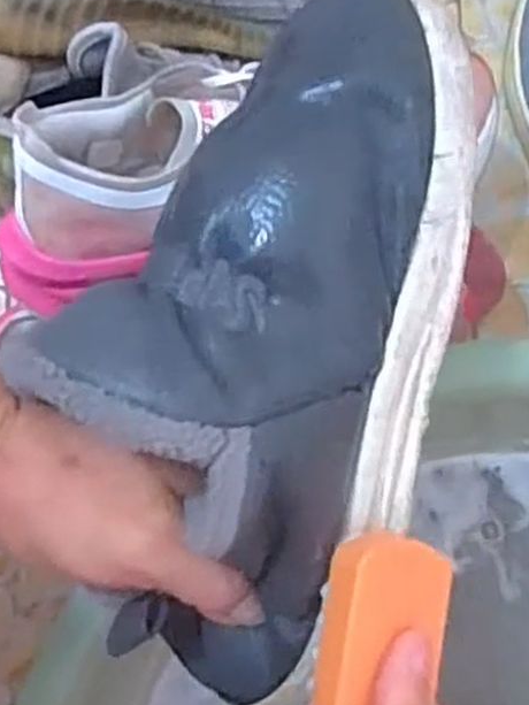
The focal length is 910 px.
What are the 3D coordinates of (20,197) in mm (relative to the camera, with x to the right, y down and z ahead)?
(-116, -75, 438)

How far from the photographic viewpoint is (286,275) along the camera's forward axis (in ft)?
0.95

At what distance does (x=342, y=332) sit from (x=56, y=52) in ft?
1.05

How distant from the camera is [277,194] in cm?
29.5

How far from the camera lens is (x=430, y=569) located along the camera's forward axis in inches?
11.75

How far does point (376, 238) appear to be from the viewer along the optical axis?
296 mm

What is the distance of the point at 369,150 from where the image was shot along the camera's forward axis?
0.29 meters

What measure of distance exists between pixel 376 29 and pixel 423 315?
0.328 feet

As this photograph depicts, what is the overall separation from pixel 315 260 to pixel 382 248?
0.02 m

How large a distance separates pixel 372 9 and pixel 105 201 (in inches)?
6.79

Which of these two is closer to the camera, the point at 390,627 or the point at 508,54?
the point at 390,627

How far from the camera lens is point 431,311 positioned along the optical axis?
1.001 feet

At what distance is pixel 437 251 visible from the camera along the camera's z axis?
0.987 ft

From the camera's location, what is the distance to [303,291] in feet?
0.95

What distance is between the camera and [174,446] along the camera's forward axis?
26.5cm

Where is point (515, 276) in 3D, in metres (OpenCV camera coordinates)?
(0.163, -0.050, 0.576)

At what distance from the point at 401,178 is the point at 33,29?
303 mm

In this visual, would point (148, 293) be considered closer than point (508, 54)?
Yes

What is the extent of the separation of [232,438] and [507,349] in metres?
0.18

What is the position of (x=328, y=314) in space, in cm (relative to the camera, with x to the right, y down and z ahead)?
(2.1, -1.3, 29.0)

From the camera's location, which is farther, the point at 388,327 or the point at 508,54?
the point at 508,54
